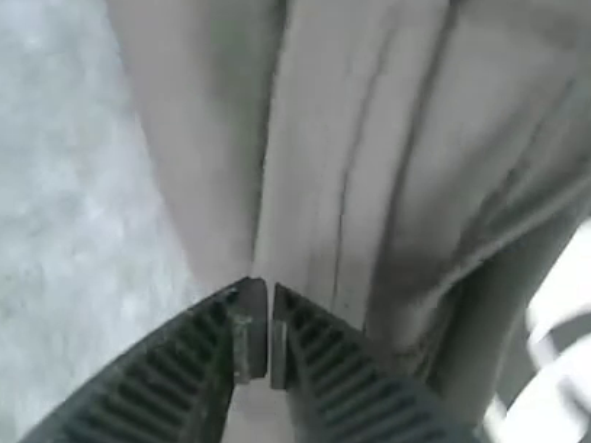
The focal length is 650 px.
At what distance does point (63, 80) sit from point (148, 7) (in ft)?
0.094

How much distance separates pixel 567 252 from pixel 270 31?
9.5 centimetres

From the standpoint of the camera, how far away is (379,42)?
0.135 meters

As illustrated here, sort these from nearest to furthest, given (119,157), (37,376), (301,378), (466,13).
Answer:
1. (301,378)
2. (466,13)
3. (119,157)
4. (37,376)

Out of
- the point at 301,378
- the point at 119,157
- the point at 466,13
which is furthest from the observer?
the point at 119,157

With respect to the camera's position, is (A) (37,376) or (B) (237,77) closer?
(B) (237,77)

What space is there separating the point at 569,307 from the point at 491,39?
0.257 ft

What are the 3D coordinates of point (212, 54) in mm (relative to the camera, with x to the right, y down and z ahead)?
(-18, -35, 138)

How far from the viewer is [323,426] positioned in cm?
9.4

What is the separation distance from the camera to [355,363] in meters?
0.108

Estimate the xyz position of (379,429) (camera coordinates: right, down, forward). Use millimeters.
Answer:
(12, 29, 93)

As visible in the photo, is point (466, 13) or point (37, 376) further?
point (37, 376)

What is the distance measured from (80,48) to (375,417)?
103mm

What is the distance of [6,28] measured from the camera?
14.3 centimetres

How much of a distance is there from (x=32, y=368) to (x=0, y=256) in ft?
0.110

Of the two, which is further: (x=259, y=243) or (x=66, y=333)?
(x=66, y=333)

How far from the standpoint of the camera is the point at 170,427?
0.304ft

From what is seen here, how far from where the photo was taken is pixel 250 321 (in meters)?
0.120

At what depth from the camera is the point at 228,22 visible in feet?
0.443

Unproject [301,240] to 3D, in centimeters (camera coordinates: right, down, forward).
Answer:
(0.1, 0.4, 15.2)

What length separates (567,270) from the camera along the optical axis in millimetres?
169

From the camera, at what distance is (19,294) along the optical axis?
0.560 feet

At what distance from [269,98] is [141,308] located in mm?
68
